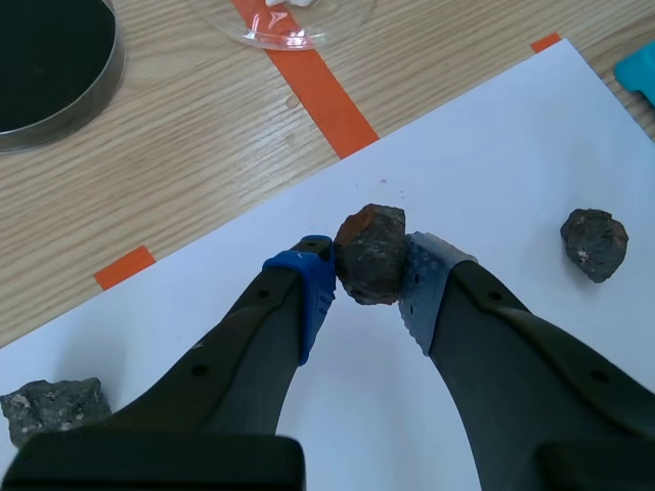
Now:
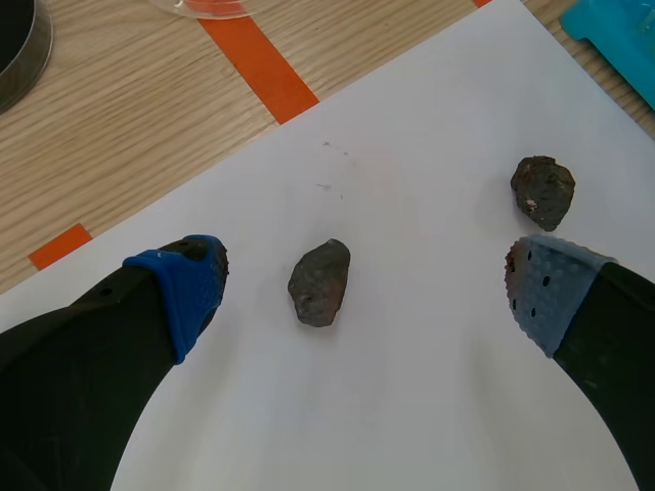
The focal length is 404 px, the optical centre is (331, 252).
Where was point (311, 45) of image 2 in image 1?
[373, 81]
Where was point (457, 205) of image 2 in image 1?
[509, 250]
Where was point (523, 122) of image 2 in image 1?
[575, 170]
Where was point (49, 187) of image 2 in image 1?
[116, 207]
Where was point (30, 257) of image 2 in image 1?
[95, 276]
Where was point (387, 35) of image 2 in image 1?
[446, 75]
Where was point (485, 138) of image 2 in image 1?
[538, 185]
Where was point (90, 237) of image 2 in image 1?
[153, 260]
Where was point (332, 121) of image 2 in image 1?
[390, 158]
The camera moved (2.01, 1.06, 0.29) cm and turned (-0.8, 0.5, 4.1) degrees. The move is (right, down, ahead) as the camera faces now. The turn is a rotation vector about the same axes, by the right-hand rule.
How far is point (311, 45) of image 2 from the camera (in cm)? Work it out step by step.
Same point in image 1: (373, 81)
Lens distortion: small
Corrected for the turn = (373, 81) rotated by (0.8, -0.5, -4.1) degrees = (357, 72)
Disparity in x = 357 - 311 = 46 px
Pixels from centre = 357 - 331 = 26 px
Depth = (focal length × move right - pixels from centre × move ahead) / disparity = (404 × 2.01 - 26 × 0.29) / 46 = (812.04 - 7.54) / 46 = 804.5 / 46 = 17.5 cm
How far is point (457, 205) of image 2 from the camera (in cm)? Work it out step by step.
Same point in image 1: (509, 250)
Lens distortion: small
Corrected for the turn = (509, 250) rotated by (0.8, -0.5, -4.1) degrees = (504, 232)
Disparity in x = 504 - 457 = 47 px
Pixels from centre = 504 - 331 = 173 px
Depth = (focal length × move right - pixels from centre × move ahead) / disparity = (404 × 2.01 - 173 × 0.29) / 47 = (812.04 - 50.17) / 47 = 761.87 / 47 = 16.2 cm
